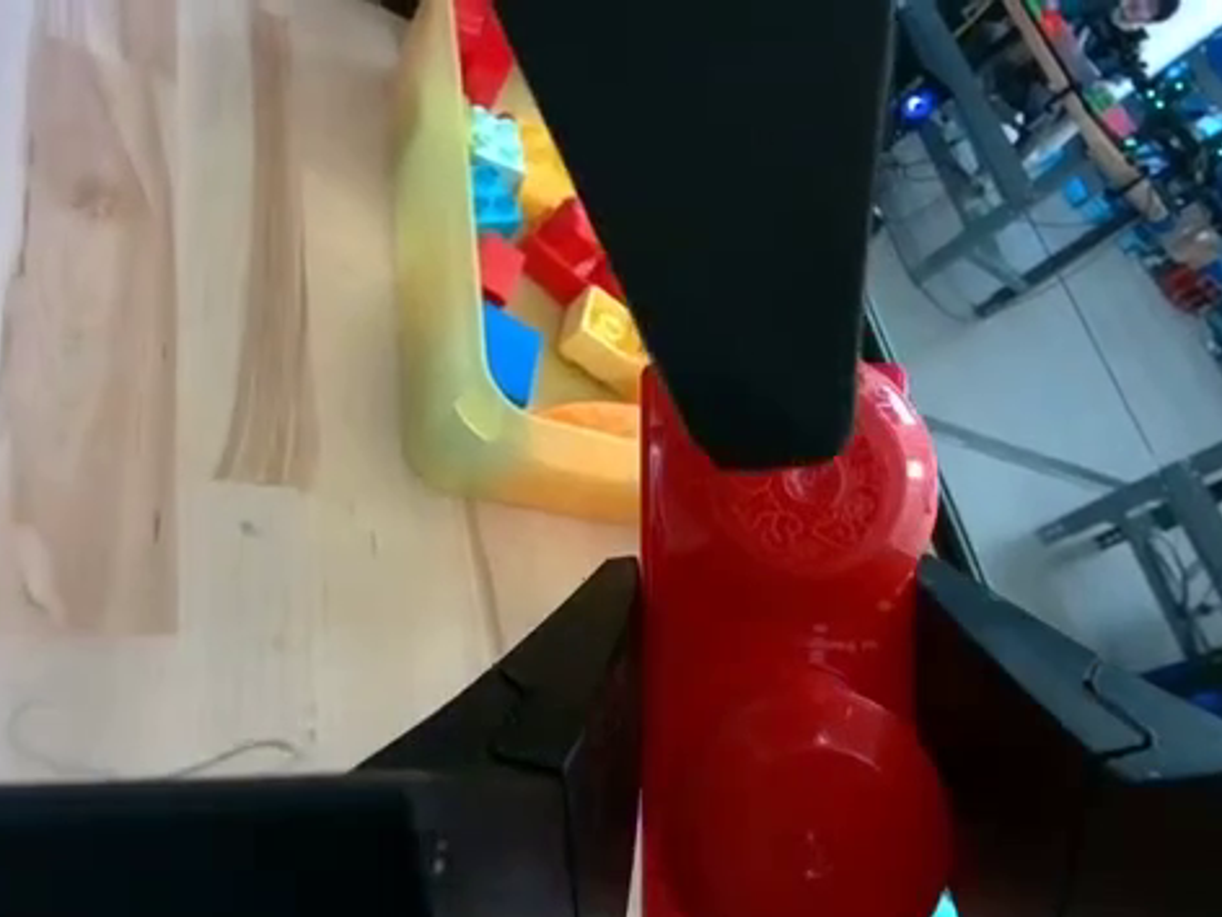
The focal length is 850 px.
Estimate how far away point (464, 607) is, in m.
0.30
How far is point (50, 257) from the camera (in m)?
0.26
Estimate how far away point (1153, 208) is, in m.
3.27
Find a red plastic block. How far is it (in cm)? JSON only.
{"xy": [798, 819], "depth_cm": 7.3}
